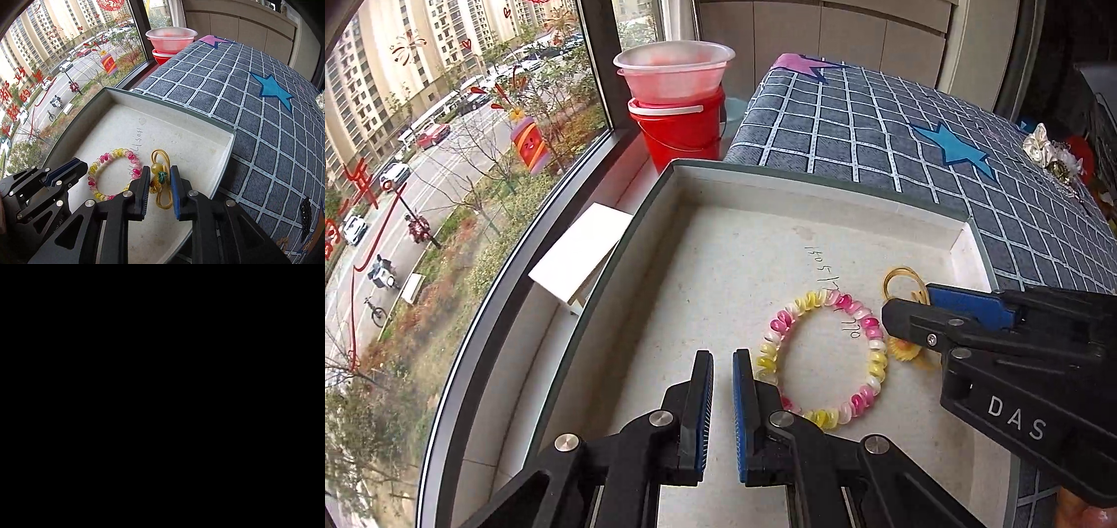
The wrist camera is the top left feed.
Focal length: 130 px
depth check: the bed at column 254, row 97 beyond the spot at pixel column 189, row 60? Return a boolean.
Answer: false
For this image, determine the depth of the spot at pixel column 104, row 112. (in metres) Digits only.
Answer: 0.201
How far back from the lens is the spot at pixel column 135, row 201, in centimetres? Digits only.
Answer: 7.2
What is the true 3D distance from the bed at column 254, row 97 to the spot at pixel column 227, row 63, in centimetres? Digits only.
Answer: 12.6
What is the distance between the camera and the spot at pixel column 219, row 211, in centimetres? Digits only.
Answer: 6.0
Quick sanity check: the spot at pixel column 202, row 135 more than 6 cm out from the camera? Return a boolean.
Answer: true
